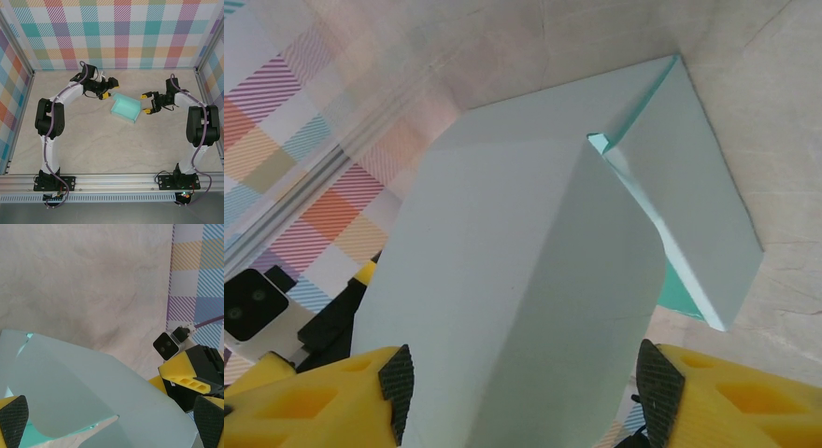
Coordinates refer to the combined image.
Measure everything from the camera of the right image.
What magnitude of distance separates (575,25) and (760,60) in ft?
0.20

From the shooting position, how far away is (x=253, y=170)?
61.3 cm

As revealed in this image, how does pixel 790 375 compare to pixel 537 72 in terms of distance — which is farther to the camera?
pixel 790 375

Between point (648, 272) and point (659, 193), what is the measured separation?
25 millimetres

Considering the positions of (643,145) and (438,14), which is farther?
(438,14)

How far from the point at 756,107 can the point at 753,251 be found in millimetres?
68

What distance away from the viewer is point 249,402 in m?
0.06

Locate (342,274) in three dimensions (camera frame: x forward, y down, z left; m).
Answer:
(0.784, 0.107, 0.377)

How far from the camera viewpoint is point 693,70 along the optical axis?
4.41 inches

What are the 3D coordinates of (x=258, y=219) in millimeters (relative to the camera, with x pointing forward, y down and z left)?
(736, -11, 527)

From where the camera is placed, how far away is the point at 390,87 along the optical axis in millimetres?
290

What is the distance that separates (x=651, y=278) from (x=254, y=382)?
7.68 inches

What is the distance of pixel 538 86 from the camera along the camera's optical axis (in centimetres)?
16.8

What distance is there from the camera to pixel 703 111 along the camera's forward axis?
0.12 m

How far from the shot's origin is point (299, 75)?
1.503 feet

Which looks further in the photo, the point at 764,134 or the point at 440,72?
the point at 440,72

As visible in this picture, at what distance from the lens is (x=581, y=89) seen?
135mm

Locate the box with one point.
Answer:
(523, 281)
